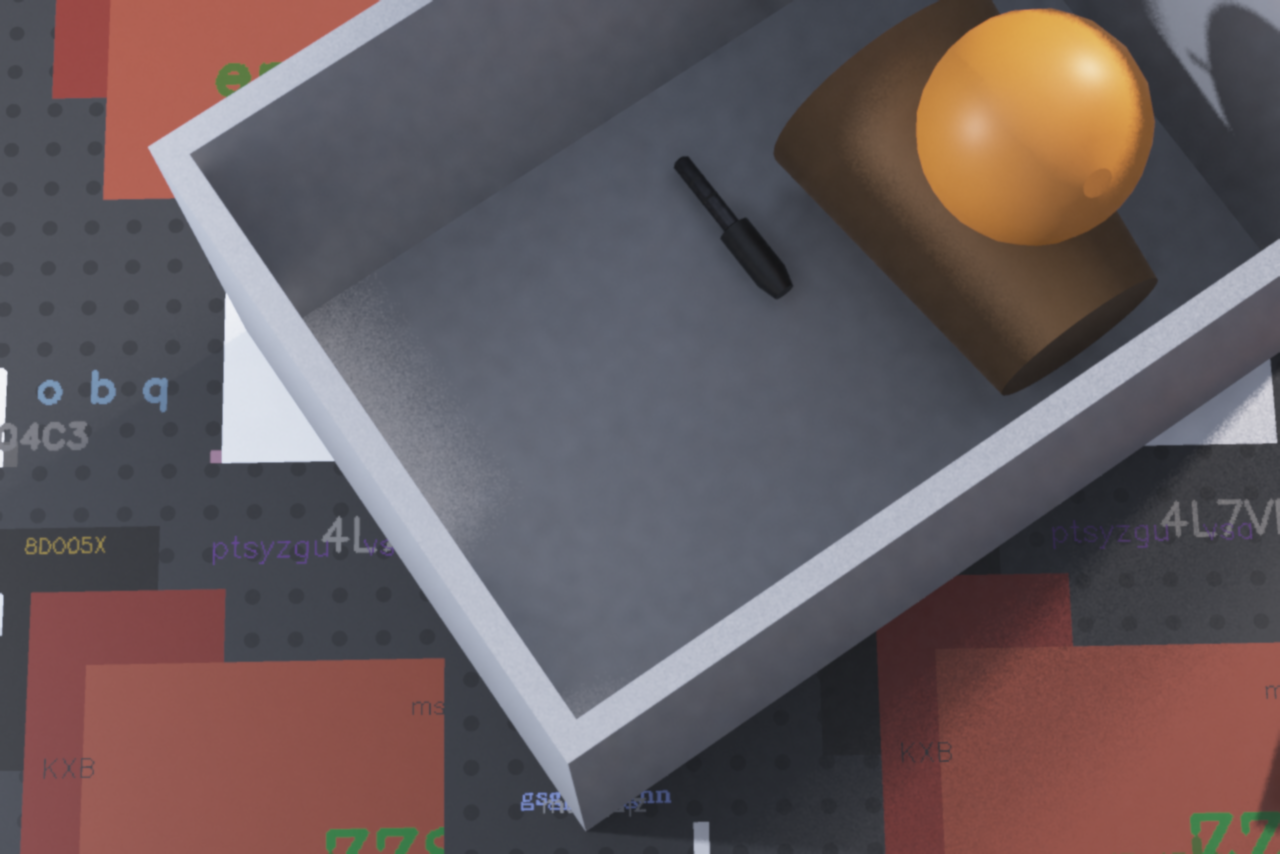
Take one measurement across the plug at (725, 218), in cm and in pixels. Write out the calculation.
True size ~ 5.8 cm
Edges: (678, 159), (785, 293)
Size in pixels = sqrt((785 - 678)**2 + (293 - 159)**2) = 171 px
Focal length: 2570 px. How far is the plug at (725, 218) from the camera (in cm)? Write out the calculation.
Depth = focal length * true size / size in pixels = 2570 * 5.8 / 171 = 87.2 cm
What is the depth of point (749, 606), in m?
0.655
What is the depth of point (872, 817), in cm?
81.0
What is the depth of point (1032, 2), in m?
0.876
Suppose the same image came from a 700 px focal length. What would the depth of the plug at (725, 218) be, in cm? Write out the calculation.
Depth = focal length * true size / size in pixels = 700 * 5.8 / 171 = 23.7 cm
